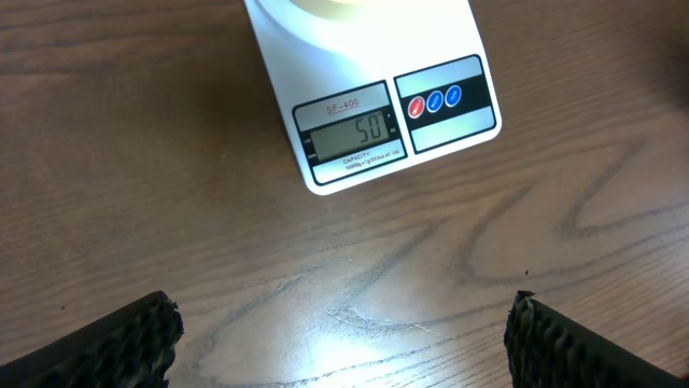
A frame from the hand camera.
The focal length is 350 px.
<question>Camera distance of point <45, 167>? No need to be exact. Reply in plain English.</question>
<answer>Somewhere near 9 inches.</answer>
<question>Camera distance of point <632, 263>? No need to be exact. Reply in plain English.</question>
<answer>Somewhere near 11 inches.</answer>
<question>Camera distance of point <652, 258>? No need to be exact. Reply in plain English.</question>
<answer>Somewhere near 11 inches.</answer>
